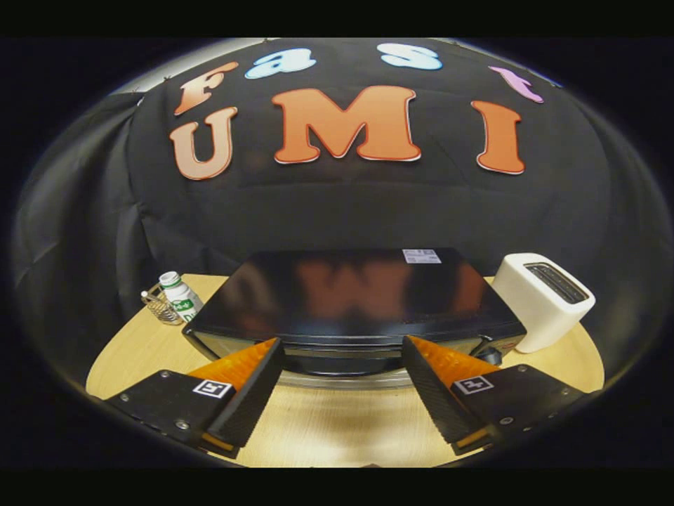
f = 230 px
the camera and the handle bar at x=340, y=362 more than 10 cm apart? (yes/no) Yes.
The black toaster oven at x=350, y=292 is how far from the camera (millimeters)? 271 mm.
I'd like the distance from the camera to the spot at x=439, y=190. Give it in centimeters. 51.2 cm.
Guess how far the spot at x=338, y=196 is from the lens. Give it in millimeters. 561 mm.
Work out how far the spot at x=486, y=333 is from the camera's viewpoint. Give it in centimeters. 17.9 cm.
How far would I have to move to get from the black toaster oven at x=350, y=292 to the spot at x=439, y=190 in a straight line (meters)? 0.410 m.
